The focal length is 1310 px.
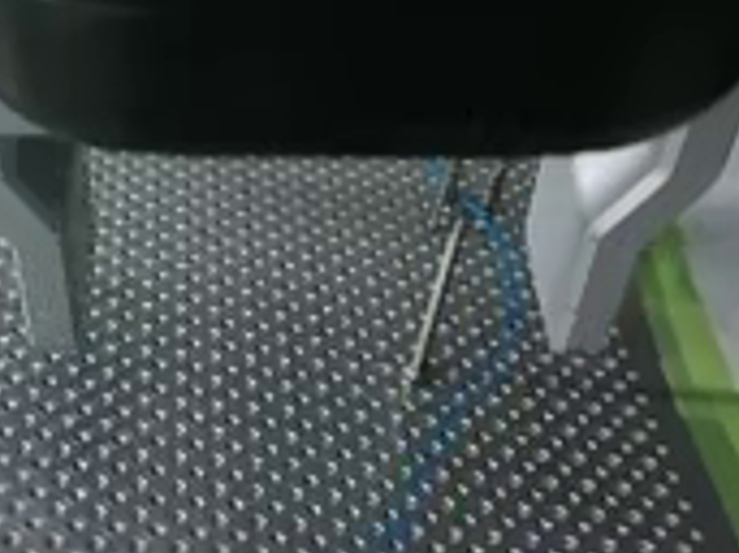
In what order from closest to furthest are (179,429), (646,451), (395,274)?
1. (179,429)
2. (646,451)
3. (395,274)

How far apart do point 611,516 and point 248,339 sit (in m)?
0.221

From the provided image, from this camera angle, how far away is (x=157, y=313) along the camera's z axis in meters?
0.763

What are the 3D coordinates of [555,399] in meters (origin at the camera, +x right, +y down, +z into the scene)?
(0.106, 0.071, 0.773)

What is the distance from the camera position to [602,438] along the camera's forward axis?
75.4cm

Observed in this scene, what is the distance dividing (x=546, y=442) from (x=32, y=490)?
0.930 ft

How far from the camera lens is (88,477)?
25.75 inches

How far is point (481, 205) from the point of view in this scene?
2.993ft

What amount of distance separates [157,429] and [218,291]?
12.6 centimetres

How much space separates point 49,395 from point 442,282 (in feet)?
0.728

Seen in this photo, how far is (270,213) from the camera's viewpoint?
863mm

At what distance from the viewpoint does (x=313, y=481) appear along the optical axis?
68.3cm

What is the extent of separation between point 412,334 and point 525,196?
0.612 feet

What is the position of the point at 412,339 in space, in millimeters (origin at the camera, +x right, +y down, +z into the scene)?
(25, 37, 790)

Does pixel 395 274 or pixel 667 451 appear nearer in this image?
pixel 667 451

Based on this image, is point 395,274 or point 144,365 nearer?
point 144,365

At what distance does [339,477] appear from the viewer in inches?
27.19

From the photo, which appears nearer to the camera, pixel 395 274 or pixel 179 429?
pixel 179 429

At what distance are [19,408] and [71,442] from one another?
0.036m

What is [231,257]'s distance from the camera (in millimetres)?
819

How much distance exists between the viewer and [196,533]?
64.1 cm

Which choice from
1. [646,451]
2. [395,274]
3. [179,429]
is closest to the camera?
[179,429]

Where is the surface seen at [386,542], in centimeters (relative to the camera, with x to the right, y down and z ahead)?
(0.8, 13.2, 66.2)
